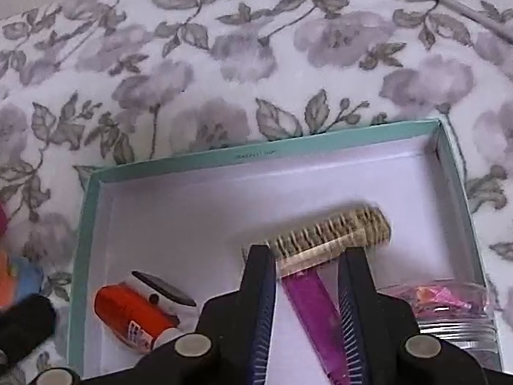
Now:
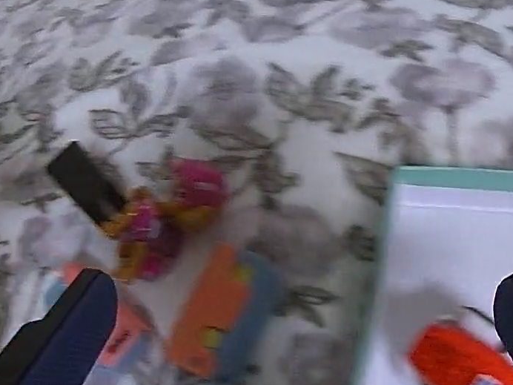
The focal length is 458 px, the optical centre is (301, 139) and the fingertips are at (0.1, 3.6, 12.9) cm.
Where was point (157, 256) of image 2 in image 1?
out of view
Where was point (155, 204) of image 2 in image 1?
out of view
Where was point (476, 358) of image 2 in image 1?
[128, 310]
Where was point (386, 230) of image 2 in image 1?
[83, 222]
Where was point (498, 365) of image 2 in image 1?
[143, 311]
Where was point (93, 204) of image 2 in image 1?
out of view
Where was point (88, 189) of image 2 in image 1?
out of view
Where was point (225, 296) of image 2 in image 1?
[2, 293]
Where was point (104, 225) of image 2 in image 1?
out of view
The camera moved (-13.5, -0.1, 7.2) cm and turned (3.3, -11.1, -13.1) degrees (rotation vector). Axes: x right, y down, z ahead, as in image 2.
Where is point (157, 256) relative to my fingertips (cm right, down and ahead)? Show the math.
Match in image 1: out of view, so can't triangulate
Depth ≈ 24.6 cm
Right of the camera ≈ -8.2 cm
Down from the camera ≈ 6.6 cm
From the fingertips = (right, down, depth) − fingertips = (-8.2, 6.6, 24.6) − (0.1, 3.6, 12.9) = (-8.3, 3.0, 11.7) cm
Between the fingers? no
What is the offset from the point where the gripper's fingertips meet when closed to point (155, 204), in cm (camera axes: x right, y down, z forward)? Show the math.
Match in image 1: out of view, so can't triangulate
Depth ≈ 24.8 cm
Right of the camera ≈ -8.3 cm
Down from the camera ≈ 3.7 cm
From the fingertips = (right, down, depth) − fingertips = (-8.3, 3.7, 24.8) − (0.1, 3.6, 12.9) = (-8.4, 0.1, 11.9) cm
Between the fingers? no
